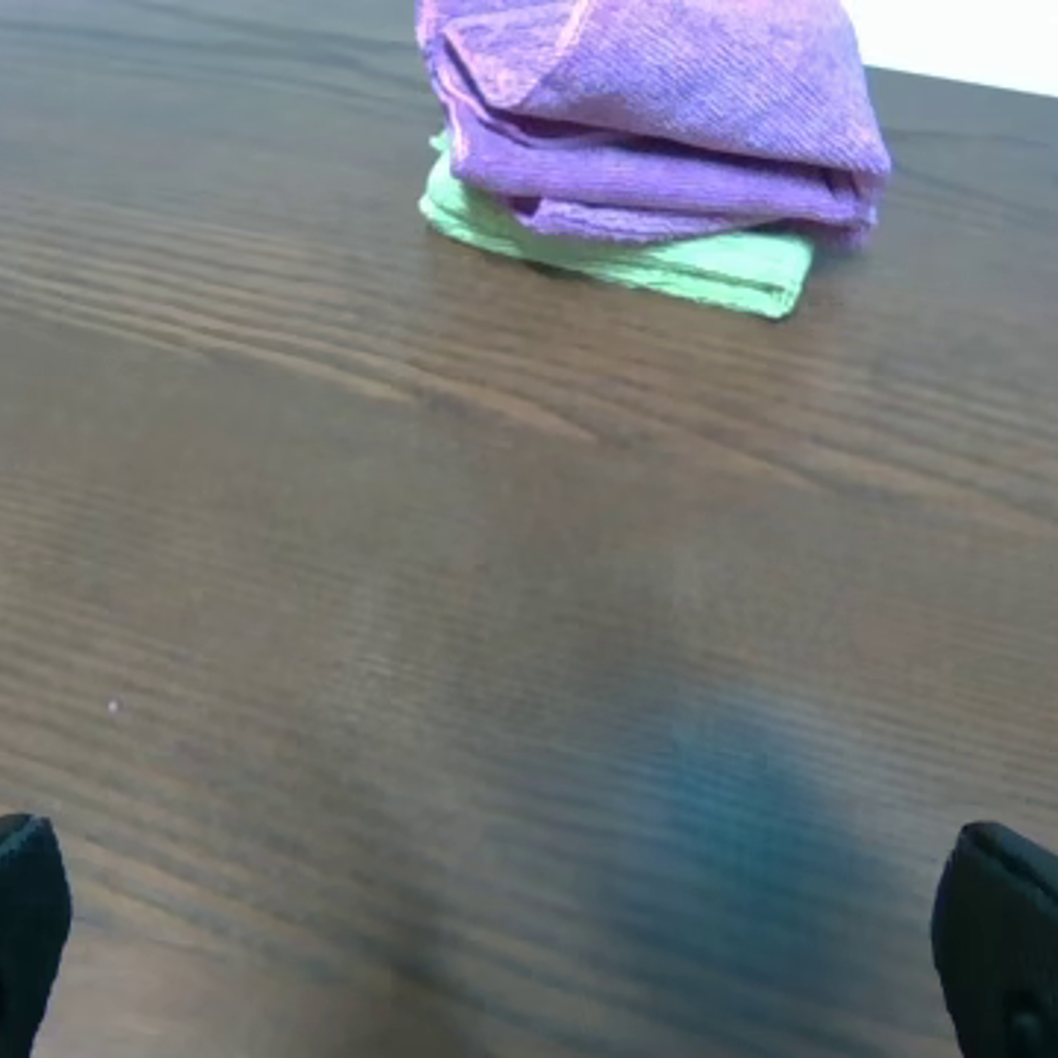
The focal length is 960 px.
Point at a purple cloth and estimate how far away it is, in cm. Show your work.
Location: (656, 119)
Opposite edges: (451, 120), (874, 120)
Size in pixels = 874 − 451 = 423 px
Physical size ≈ 14.2 cm
Distance from the camera = focal length × physical size ÷ size in pixels = 960 × 14.2 ÷ 423 = 32.2 cm
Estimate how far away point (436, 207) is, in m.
0.383
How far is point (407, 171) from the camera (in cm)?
42.1
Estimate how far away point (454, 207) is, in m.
0.376
